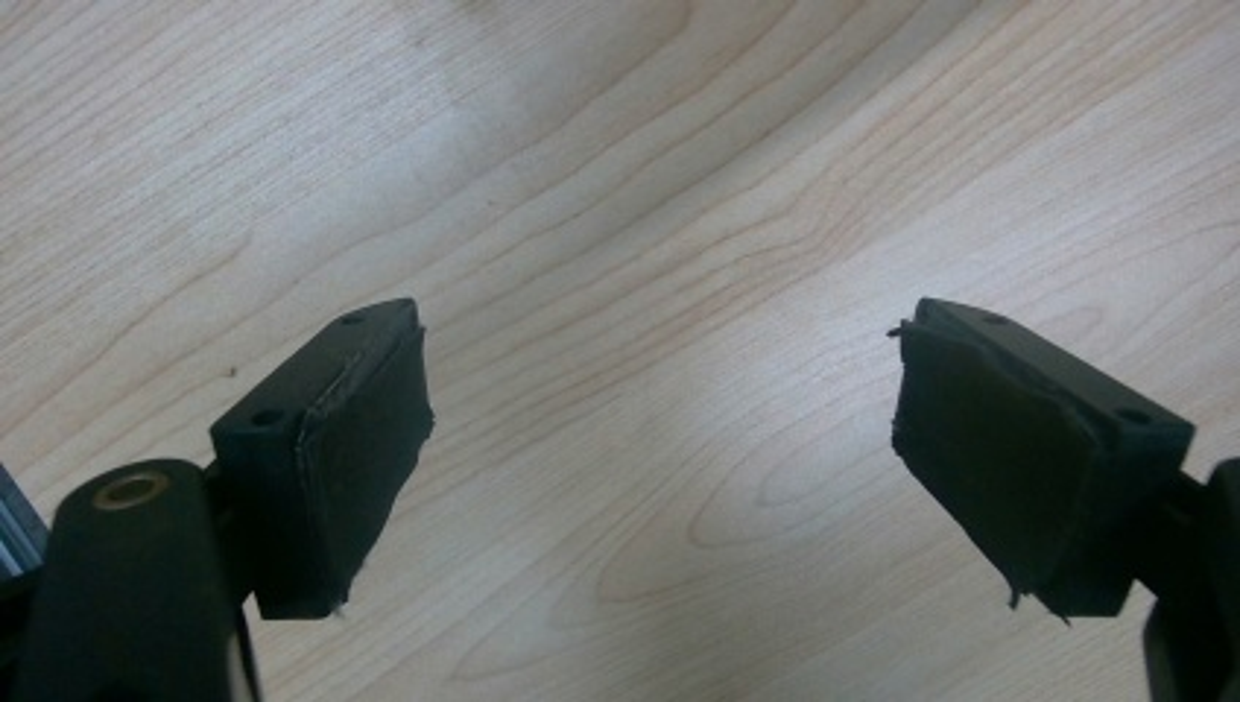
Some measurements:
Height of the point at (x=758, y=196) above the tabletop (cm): 0.0
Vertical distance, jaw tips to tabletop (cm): 6.0
